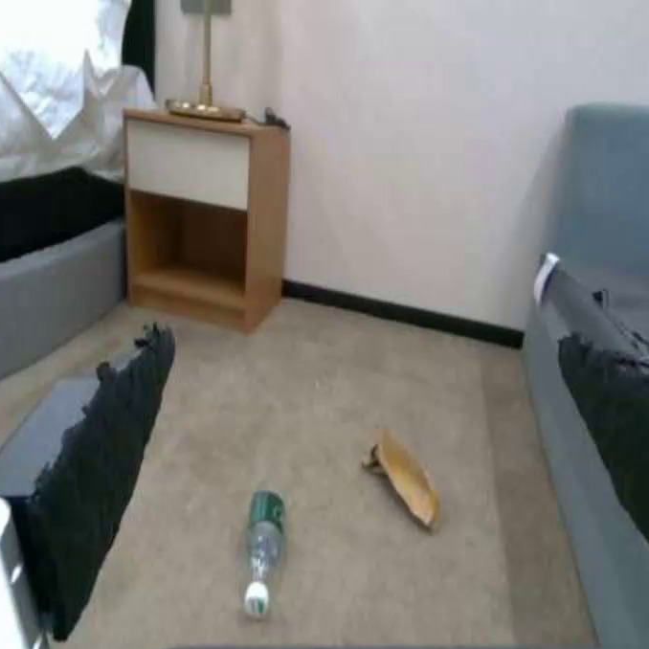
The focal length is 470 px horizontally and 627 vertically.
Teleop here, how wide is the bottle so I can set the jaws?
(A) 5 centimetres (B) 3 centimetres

A

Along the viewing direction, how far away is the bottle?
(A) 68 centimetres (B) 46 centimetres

A

